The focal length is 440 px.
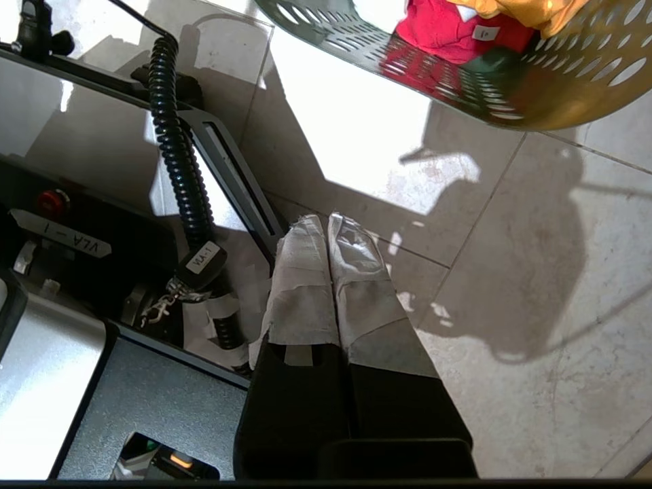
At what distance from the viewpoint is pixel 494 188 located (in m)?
0.579

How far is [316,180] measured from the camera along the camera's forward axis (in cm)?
61.8

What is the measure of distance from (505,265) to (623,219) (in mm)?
143

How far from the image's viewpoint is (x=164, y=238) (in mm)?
404

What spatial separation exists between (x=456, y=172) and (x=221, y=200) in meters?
0.330

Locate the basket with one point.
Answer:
(464, 88)

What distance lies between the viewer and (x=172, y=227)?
39.6 centimetres

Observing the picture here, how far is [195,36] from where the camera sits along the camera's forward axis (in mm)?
577

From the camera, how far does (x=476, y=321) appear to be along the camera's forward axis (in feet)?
2.129

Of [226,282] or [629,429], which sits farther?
[629,429]

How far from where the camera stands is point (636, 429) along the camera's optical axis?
2.159ft

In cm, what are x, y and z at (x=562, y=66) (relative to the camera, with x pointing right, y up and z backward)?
(19.1, 14.5, -37.1)

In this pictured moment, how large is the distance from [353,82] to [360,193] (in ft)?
0.475

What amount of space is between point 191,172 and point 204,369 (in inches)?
7.27

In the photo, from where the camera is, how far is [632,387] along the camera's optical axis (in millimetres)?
637

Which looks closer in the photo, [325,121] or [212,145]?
[212,145]

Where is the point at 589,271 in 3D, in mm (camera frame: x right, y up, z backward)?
(338, -35, -593)
